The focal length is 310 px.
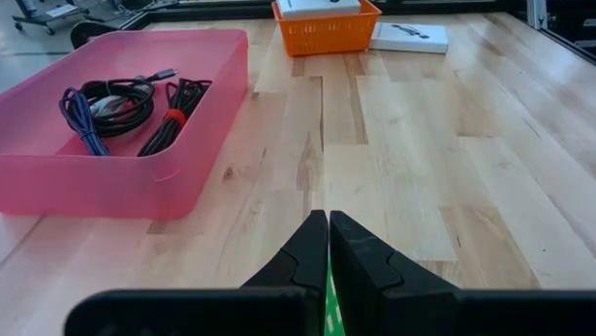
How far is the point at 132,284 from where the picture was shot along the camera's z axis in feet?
0.489

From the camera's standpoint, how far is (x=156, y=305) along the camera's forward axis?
0.034 m

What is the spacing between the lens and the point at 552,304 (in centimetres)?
3.4

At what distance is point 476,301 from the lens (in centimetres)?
3.4

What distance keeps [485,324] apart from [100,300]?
43mm

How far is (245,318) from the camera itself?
3.5cm

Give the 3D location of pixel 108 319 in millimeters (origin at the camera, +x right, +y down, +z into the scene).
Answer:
(-21, 17, 35)

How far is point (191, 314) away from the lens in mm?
34

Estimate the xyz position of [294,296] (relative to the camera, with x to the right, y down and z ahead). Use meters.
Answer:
(0.000, 0.014, 0.034)

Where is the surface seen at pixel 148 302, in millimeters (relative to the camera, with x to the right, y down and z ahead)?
(-16, 15, 34)

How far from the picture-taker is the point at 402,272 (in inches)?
2.52

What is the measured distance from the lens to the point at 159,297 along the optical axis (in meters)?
0.034

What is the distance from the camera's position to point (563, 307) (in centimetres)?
3.4
